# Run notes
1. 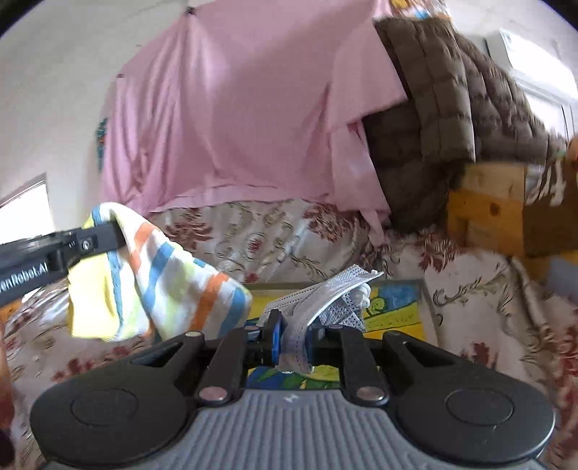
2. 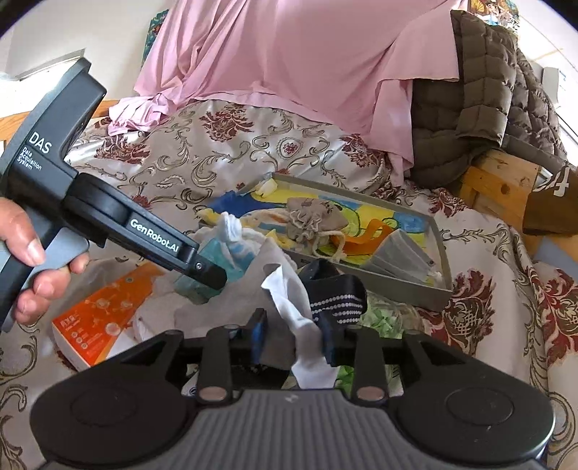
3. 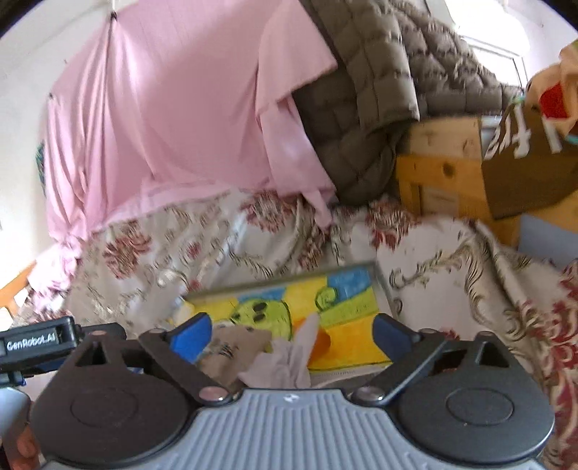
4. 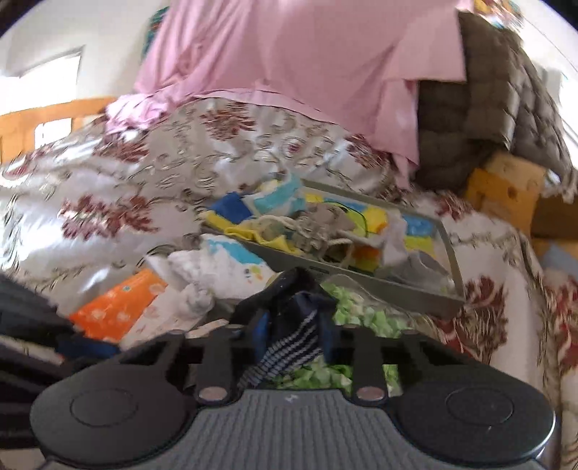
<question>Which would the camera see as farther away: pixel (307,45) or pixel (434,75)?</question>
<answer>pixel (307,45)</answer>
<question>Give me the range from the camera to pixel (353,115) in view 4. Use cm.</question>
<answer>89.4</answer>
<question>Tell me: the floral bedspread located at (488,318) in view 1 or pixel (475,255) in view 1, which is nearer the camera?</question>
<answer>floral bedspread located at (488,318) in view 1</answer>
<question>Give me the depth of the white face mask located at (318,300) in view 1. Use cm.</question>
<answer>12.4</answer>
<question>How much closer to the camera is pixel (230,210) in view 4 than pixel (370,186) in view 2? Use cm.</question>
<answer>22.0</answer>
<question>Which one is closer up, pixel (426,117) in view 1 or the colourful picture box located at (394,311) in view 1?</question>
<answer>colourful picture box located at (394,311) in view 1</answer>
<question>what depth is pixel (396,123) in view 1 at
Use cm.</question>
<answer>60.5</answer>
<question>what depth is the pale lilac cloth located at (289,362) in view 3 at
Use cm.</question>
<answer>23.4</answer>
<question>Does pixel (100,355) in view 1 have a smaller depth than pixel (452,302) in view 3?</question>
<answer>No.</answer>
